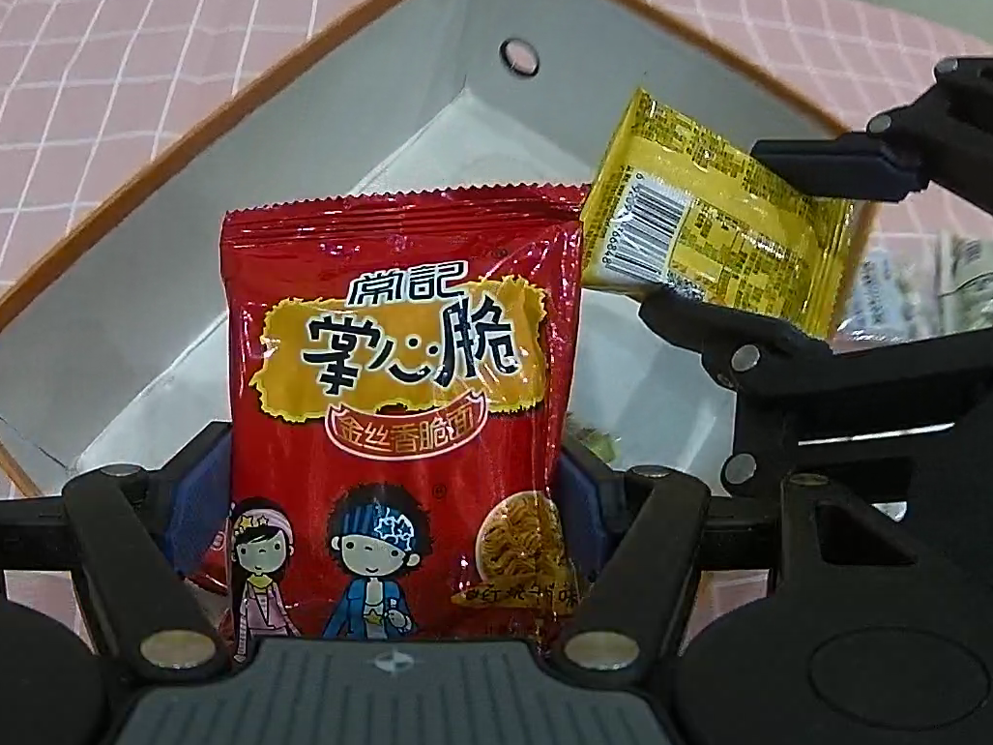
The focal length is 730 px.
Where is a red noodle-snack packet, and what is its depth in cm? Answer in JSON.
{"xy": [401, 336], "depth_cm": 14.0}
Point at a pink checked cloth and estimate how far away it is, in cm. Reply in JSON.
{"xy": [31, 74], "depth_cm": 40.7}
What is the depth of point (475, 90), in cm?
39.2
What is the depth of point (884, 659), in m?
0.049
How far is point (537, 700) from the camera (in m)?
0.054
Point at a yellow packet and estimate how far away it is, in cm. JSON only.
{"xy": [681, 209], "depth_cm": 18.2}
